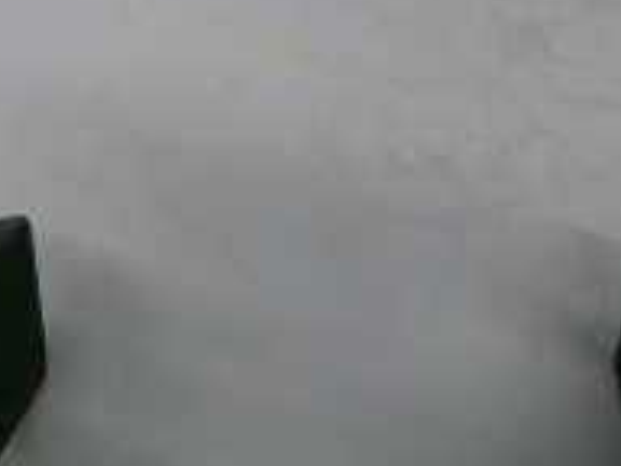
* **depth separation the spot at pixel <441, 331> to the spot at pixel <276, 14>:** 1.0 inches.
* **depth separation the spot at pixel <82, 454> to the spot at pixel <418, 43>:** 1.4 inches.
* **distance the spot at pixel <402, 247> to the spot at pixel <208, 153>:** 1.4 inches.
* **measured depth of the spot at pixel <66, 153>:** 4.6 inches.
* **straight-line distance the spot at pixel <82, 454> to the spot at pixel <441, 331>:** 2.2 inches.
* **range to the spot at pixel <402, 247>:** 4.5 inches.
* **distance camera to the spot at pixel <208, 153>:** 4.7 inches.
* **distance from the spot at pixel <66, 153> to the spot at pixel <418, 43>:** 2.6 inches.
